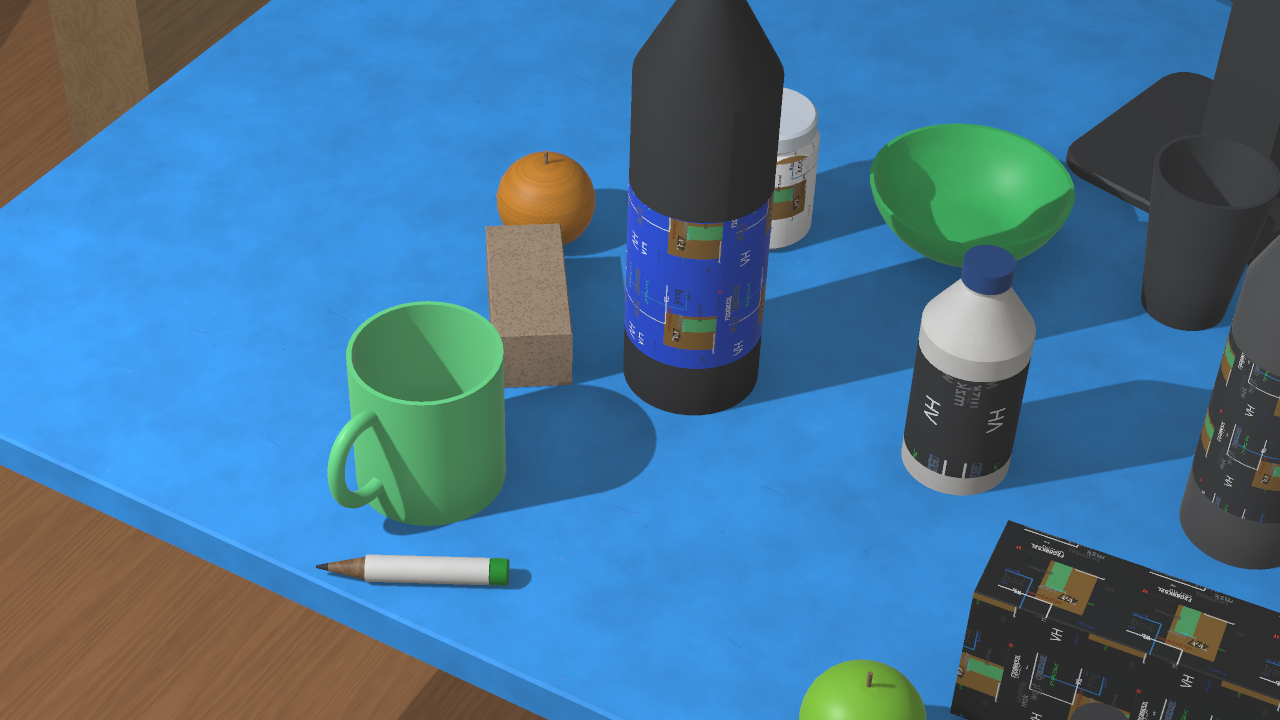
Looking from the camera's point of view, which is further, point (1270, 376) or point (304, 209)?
point (304, 209)

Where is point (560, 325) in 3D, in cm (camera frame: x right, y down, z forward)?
(-5.0, -2.2, 134.2)

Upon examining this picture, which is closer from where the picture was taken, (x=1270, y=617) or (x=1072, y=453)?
(x=1270, y=617)

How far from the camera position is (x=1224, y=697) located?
1.075 meters

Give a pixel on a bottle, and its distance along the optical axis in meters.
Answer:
[969,378], 1.239 meters

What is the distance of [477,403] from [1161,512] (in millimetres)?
424

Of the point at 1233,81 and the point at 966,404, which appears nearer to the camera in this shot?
the point at 966,404

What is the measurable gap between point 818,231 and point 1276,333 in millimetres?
413

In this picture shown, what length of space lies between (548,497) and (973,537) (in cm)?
25.8

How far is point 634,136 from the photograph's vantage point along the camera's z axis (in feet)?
4.071

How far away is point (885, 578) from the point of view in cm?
125.0

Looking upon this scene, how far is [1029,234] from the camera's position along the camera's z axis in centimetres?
148.1

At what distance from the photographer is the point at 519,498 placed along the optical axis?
129.0 centimetres

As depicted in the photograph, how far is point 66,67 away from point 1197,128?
4.820ft

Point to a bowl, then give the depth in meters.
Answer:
(970,191), 1.519 meters

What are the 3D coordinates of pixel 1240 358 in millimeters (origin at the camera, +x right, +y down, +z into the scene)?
(335, -1, 1184)

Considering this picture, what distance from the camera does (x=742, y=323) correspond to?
4.302 ft

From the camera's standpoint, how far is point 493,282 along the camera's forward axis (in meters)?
1.372

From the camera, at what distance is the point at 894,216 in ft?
4.700
